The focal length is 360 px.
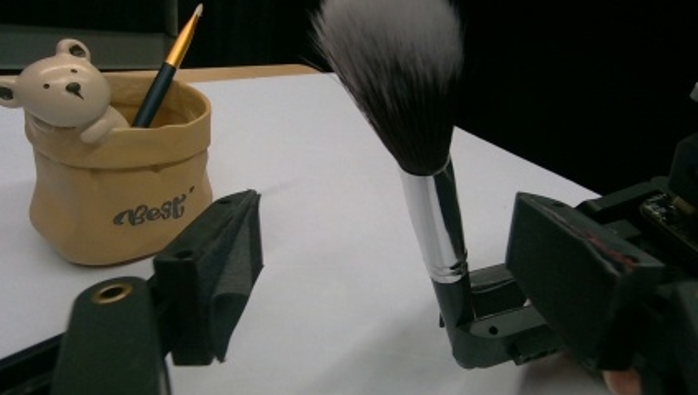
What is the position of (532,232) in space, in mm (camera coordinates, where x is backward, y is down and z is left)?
(-91, 9, -47)

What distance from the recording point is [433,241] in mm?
93

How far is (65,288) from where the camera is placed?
16.7 cm

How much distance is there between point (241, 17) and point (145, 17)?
67.6cm

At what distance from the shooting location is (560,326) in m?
0.082

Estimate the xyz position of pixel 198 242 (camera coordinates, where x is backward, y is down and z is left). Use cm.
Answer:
(-6.8, 0.9, 2.8)

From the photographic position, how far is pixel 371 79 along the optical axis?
60 mm

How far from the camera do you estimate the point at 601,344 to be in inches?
2.80

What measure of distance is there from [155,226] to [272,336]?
0.267 ft

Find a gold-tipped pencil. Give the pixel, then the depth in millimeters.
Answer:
[165,71], 194 millimeters

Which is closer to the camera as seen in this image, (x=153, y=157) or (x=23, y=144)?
(x=153, y=157)

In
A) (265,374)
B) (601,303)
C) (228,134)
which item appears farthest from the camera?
(228,134)

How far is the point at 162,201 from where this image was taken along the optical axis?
0.577ft

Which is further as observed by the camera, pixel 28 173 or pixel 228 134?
pixel 228 134

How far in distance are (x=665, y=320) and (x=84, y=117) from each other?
180 millimetres

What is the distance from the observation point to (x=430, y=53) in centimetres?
6.1

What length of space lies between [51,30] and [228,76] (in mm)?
1231

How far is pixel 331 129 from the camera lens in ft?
1.299
